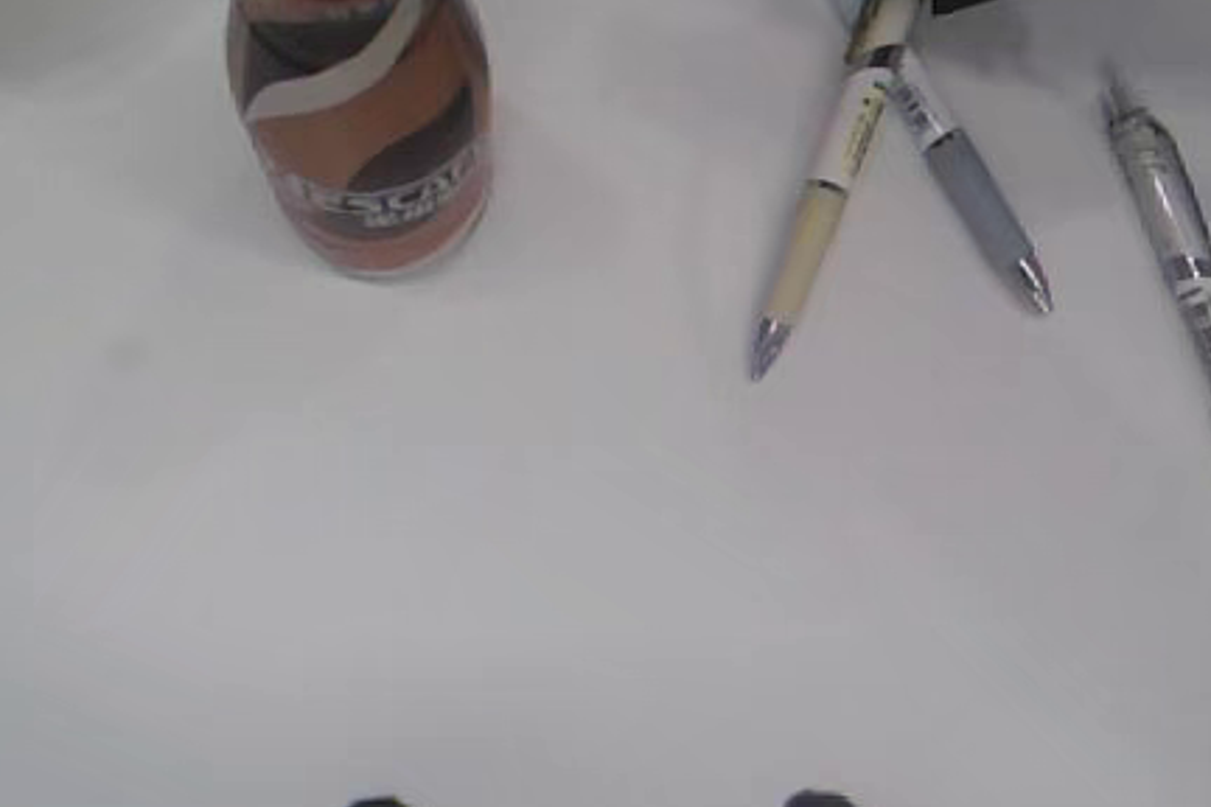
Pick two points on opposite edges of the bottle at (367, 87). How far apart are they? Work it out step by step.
Physical span ≈ 5.4 cm
Edge pixels: (236, 97), (488, 79)
Apparent span = √((488 − 236)² + (97 − 79)²) = 253 px
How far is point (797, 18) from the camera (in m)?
0.392
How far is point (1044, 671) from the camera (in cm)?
37.4
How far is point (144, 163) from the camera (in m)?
0.378
